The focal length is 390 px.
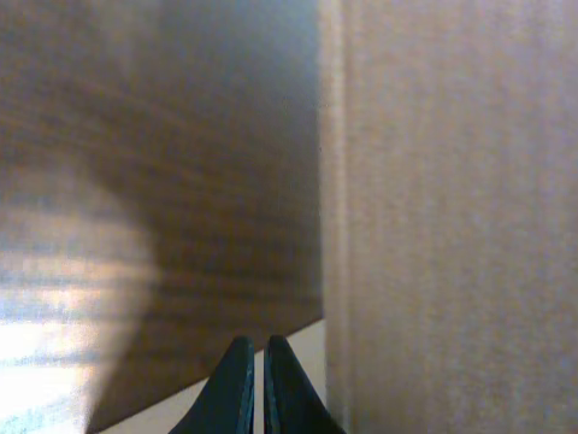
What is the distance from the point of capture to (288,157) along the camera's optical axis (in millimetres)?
205

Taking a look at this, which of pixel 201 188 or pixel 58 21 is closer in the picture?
pixel 58 21

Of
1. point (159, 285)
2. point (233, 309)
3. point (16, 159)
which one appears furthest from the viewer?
point (233, 309)

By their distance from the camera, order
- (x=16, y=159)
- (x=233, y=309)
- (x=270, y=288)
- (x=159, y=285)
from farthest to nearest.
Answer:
1. (x=270, y=288)
2. (x=233, y=309)
3. (x=159, y=285)
4. (x=16, y=159)

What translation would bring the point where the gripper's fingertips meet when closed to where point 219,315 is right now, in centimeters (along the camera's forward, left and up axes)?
(8.7, 2.4, -1.2)

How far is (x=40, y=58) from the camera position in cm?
10.1

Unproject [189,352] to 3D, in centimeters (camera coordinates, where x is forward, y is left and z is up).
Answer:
(16.9, 4.4, -6.0)

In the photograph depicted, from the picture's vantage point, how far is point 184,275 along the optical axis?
6.28 inches

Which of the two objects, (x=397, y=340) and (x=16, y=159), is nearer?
(x=397, y=340)

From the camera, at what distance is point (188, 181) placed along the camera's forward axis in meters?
0.152

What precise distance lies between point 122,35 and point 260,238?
11.1 cm

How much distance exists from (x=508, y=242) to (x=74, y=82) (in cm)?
11.6

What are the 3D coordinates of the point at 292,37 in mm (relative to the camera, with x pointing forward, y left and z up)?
(191, -1, 87)

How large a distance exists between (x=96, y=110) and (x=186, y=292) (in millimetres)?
81

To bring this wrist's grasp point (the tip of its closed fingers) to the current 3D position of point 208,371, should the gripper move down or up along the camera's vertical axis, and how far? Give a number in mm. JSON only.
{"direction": "down", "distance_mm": 40}

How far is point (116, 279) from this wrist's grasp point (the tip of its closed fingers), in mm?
65

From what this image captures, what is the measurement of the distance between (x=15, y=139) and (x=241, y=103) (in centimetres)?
9.2

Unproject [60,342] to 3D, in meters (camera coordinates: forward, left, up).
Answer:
(0.119, 0.073, -0.041)

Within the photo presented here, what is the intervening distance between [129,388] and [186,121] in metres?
0.105

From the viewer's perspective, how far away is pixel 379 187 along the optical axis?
65 millimetres

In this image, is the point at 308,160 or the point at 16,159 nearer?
the point at 16,159

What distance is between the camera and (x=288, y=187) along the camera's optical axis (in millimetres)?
210

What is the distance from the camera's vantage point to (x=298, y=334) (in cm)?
24.5

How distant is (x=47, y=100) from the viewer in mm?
104

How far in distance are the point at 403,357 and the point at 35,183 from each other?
10.5cm

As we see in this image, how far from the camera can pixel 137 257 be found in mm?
139

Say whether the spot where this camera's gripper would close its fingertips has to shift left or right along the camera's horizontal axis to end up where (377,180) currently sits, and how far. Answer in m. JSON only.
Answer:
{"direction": "right", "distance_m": 0.023}
